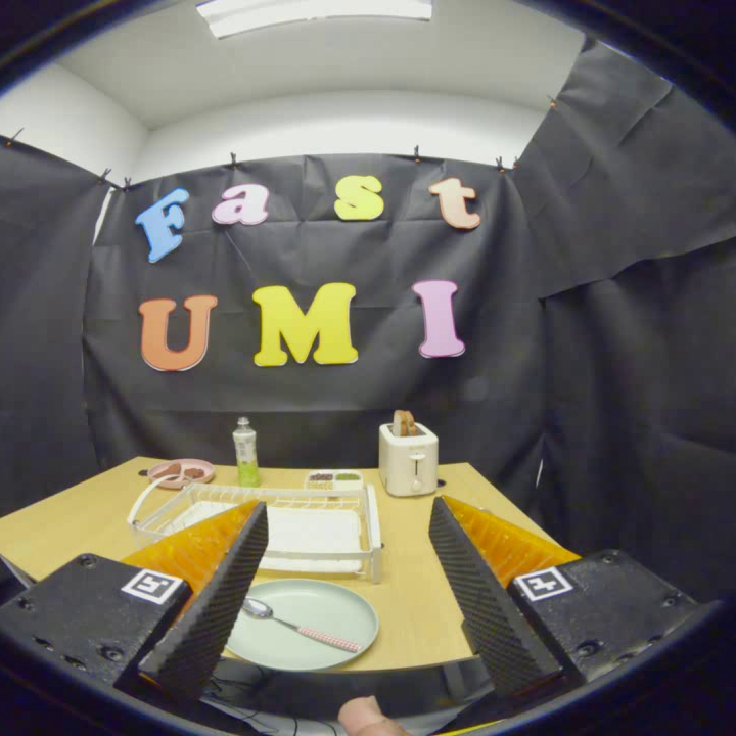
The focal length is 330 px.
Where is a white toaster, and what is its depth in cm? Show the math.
Pixel: (409, 458)
Endpoints: (380, 460), (437, 458)
Size in pixels = √((437 - 380)² + (460 - 458)²) = 57 px
Real size ≈ 13.5 cm
Depth = focal length · real size / size in pixels = 330 · 13.5 / 57 = 78.2 cm
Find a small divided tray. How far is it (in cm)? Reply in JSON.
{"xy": [335, 479], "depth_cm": 85.7}
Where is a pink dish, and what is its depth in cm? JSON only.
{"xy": [188, 470], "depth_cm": 87.3}
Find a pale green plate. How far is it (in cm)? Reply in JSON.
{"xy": [321, 613], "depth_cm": 31.1}
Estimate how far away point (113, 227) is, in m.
1.015
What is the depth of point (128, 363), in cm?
102.8
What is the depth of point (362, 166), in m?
1.090
